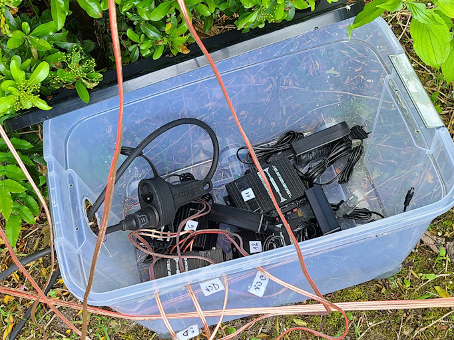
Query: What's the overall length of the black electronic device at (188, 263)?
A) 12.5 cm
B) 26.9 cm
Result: A
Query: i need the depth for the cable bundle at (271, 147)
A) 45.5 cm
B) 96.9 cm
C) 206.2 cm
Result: B
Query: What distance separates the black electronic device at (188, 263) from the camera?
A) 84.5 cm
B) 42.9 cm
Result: A
